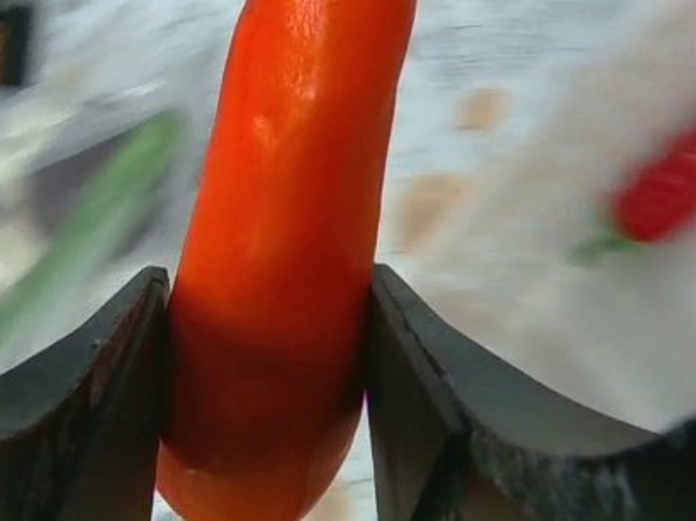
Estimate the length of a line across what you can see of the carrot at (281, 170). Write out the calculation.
Real size ≈ 2.9 cm
Opposite edges: (205, 160), (380, 183)
Size in pixels = sqrt((380 - 205)^2 + (183 - 160)^2) = 177 px
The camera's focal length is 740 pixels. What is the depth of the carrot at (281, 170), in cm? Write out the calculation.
Distance = focal length * real size / size in pixels = 740 * 2.9 / 177 = 12.1 cm
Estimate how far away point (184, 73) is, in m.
0.480
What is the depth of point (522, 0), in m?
0.333
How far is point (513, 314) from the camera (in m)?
0.302
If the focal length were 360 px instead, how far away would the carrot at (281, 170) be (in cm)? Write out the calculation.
Distance = focal length * real size / size in pixels = 360 * 2.9 / 177 = 5.9 cm
